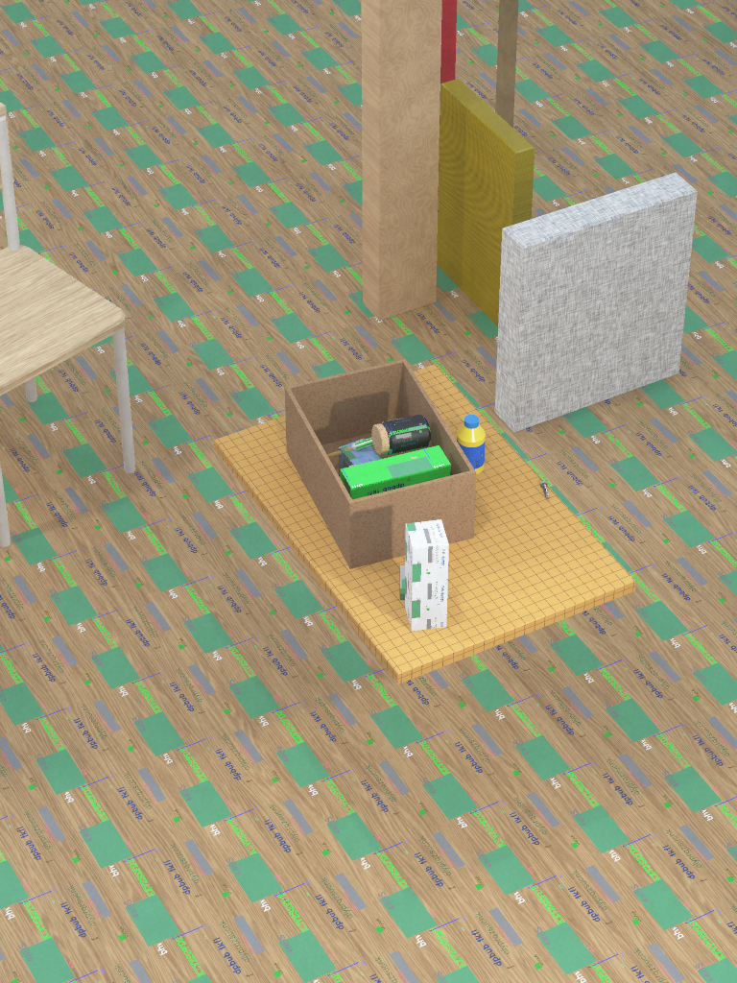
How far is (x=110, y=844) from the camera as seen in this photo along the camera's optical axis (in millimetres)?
5114

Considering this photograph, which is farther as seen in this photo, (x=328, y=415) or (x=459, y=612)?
(x=328, y=415)

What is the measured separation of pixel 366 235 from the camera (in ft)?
20.843

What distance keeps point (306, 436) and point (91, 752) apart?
89.7 centimetres

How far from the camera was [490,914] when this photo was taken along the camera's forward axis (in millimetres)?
4974

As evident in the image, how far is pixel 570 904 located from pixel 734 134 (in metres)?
2.893

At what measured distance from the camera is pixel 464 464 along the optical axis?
15.849ft

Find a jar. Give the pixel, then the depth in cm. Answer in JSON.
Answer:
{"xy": [401, 435], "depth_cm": 490.6}

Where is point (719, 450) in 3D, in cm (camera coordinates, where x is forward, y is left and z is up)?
(606.2, -85.3, 9.9)

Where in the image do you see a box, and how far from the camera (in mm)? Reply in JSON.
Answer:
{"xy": [426, 575], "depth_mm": 4626}

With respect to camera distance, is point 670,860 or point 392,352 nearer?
point 670,860

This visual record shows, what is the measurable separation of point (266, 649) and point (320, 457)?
80.7cm

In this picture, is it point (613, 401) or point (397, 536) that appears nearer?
point (397, 536)

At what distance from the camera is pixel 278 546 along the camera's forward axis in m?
5.801

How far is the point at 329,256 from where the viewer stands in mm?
6675

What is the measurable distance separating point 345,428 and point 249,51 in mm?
2655

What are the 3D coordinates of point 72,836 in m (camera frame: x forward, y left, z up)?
(5.130, 0.610, -0.710)

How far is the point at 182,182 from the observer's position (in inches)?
273.36

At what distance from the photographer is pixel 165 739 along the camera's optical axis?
5.336 meters
